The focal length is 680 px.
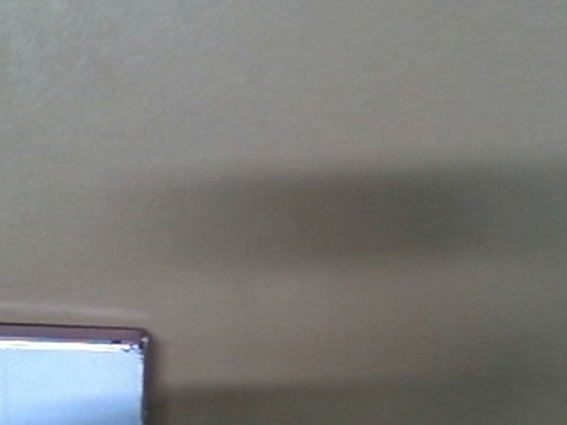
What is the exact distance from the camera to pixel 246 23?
0.695 feet

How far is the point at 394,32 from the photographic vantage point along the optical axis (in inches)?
8.46

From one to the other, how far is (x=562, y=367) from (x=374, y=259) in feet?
0.248

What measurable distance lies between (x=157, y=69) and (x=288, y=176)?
0.175 feet

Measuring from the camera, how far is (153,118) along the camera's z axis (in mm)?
215

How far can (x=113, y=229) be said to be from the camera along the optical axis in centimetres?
22.0

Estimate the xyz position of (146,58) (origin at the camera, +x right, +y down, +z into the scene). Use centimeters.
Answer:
(-4.3, -4.8, 21.2)

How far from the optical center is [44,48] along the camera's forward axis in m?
0.209

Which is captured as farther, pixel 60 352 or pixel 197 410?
pixel 197 410

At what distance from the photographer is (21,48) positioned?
20.9 centimetres

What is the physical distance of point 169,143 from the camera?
21.6 centimetres

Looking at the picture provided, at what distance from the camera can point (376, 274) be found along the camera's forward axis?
0.227 m

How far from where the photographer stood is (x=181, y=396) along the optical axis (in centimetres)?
23.1

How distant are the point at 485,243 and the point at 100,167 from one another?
0.417 ft

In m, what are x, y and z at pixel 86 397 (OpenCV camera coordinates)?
(-0.063, 0.060, 0.211)

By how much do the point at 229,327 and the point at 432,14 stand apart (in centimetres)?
11.8

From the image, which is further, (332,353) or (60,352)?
(332,353)

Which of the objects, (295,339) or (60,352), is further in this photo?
(295,339)

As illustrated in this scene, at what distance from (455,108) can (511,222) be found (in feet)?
0.136

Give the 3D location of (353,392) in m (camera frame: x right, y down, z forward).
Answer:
(0.024, 0.062, 0.234)
